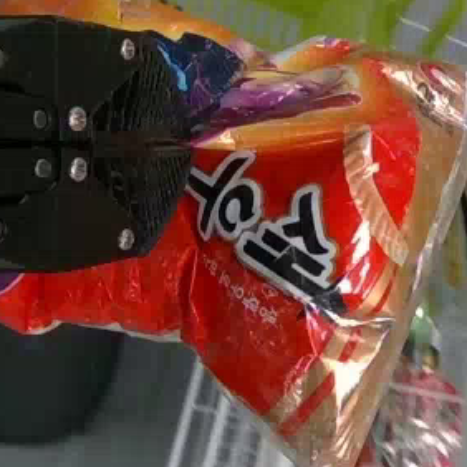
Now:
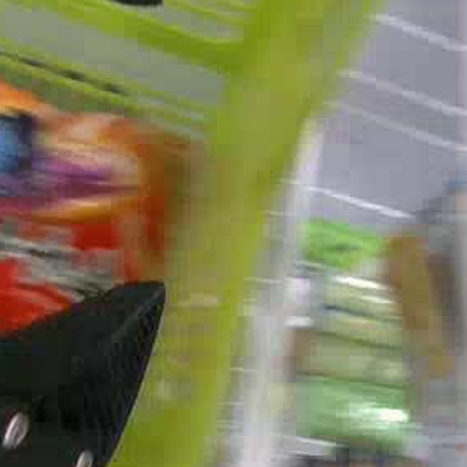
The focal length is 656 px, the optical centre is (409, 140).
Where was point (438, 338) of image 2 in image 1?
[456, 254]
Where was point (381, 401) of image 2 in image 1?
hidden
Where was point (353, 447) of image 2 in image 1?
hidden
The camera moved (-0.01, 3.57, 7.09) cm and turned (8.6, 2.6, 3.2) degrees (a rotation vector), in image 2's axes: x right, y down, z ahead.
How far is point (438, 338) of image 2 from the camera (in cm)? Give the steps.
In image 1: (456, 254)
Lens distortion: small
Without the rotation = (456, 254) rotated by (-8.6, -2.6, -3.2) degrees = (437, 356)
Disparity in y = 356 - 338 = 18 px
Pixels from centre = 356 - 140 = 216 px
Depth = (focal length * move down - pixels from centre * move ahead) / disparity = (656 * 3.57 - 216 * 7.09) / 18 = (2341.92 - 1531.44) / 18 = 810.48 / 18 = 45.0 cm
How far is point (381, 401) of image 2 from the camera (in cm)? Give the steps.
In image 1: hidden, so can't triangulate
Depth ≈ 69.4 cm
